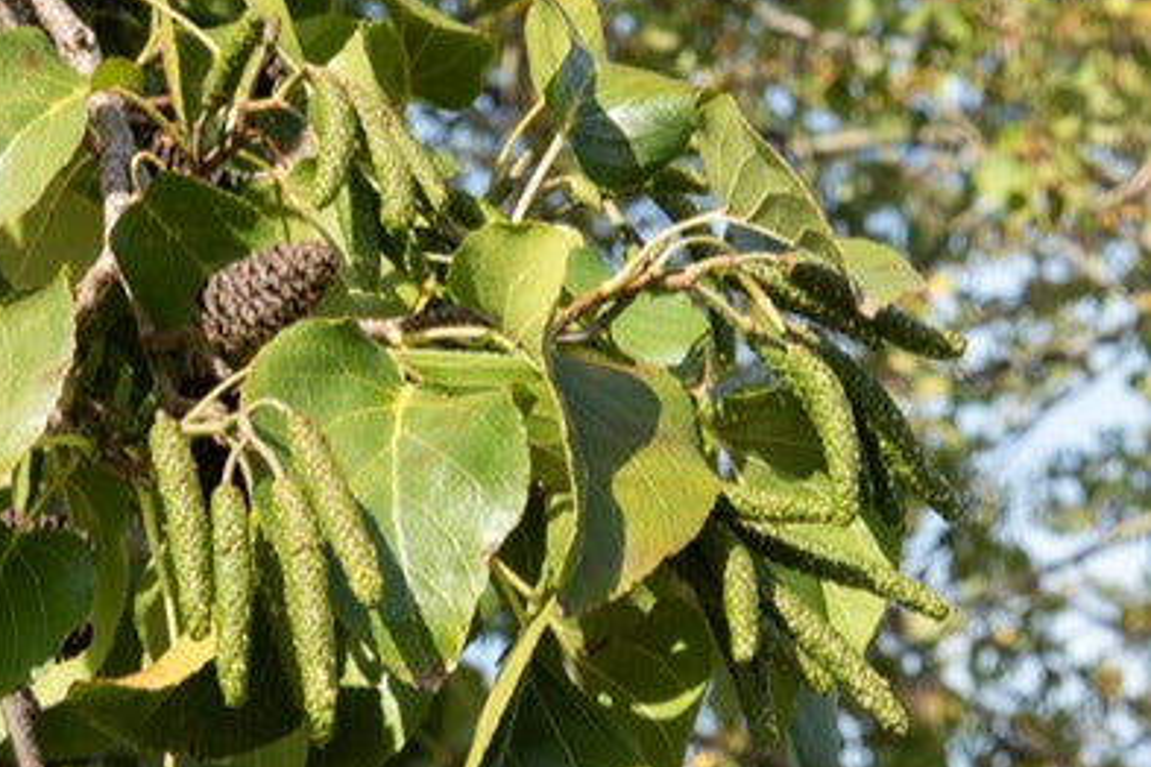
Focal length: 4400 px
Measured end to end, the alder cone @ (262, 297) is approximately 1 inch.
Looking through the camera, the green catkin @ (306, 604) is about 25 inches away.
